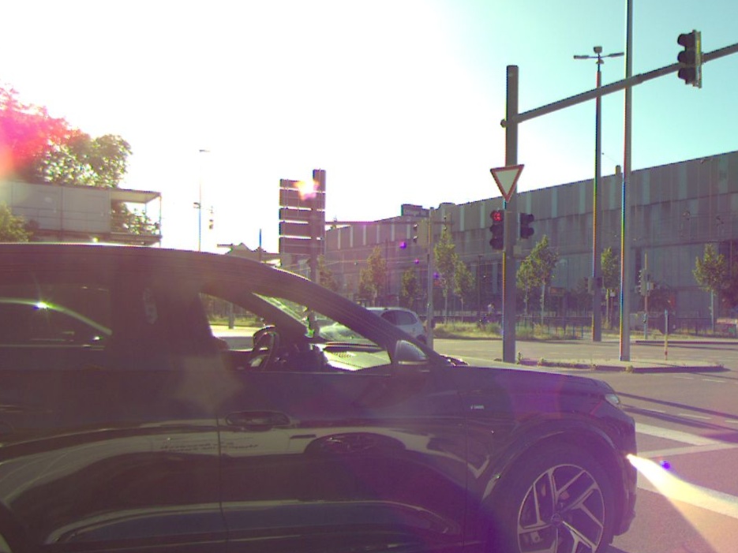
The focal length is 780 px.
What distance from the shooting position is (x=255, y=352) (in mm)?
4896

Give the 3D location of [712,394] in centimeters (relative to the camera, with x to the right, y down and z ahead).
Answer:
(532, 176, 1144)

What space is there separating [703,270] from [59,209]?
4087 centimetres

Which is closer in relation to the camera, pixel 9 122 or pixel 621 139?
pixel 621 139

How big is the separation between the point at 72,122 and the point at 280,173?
44.5m

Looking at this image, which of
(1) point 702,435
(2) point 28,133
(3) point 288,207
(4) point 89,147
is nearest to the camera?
(1) point 702,435

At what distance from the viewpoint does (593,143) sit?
39.7 metres

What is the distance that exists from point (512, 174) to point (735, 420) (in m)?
8.06

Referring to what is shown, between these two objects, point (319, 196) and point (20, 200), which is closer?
point (319, 196)

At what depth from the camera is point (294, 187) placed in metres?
33.6

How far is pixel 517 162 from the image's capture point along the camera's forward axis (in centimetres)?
1594

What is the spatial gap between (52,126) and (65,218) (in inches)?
1075

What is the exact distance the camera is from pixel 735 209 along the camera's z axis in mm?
72272

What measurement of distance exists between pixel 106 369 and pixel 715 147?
80.7 metres

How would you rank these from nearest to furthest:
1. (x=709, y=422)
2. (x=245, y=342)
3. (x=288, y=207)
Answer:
(x=245, y=342)
(x=709, y=422)
(x=288, y=207)

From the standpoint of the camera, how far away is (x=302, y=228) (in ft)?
111

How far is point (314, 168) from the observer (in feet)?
112

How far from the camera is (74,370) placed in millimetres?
3091

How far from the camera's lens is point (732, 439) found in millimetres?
7787

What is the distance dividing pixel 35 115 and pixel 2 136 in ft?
43.1

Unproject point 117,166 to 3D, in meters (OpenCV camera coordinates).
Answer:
(-21.03, -8.94, 69.79)

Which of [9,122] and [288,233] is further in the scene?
[9,122]

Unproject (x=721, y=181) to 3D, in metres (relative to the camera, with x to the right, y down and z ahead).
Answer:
(34.95, -9.17, 73.80)
